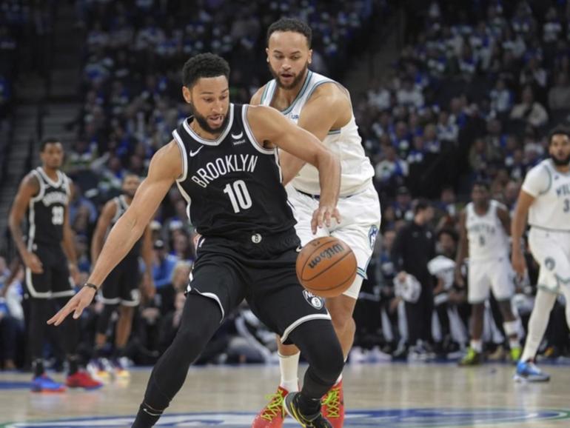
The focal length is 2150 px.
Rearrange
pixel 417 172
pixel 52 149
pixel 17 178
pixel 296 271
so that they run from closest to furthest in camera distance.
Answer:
pixel 296 271 → pixel 52 149 → pixel 417 172 → pixel 17 178

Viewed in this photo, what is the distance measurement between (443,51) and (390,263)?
11.2 meters

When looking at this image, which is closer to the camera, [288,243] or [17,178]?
[288,243]

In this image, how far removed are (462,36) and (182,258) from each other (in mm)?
12315

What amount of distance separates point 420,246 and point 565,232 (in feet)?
28.9

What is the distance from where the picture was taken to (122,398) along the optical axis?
16.8 metres

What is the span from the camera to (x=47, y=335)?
25437 mm

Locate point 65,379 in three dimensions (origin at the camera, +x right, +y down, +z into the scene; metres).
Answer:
(-2.11, 1.59, 20.61)

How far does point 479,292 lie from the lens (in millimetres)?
25078

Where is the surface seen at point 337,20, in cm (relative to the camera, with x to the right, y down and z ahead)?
(109, -400, 4434)

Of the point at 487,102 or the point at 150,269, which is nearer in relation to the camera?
the point at 150,269

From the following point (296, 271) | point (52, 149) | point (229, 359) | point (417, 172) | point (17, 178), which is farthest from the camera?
point (17, 178)

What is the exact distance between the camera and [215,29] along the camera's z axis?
4509 centimetres

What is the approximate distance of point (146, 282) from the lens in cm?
2134

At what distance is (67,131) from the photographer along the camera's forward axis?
146 ft

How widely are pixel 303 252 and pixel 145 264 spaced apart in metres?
12.3

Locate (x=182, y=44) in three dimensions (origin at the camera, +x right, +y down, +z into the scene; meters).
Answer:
(-2.15, -3.54, 45.00)

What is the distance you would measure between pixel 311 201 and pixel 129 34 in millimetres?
35788

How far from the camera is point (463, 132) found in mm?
34000

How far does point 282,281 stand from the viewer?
9.65 meters

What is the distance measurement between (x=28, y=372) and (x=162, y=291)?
8.14 ft

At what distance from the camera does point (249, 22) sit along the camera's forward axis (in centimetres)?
4469

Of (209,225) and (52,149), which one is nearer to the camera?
(209,225)
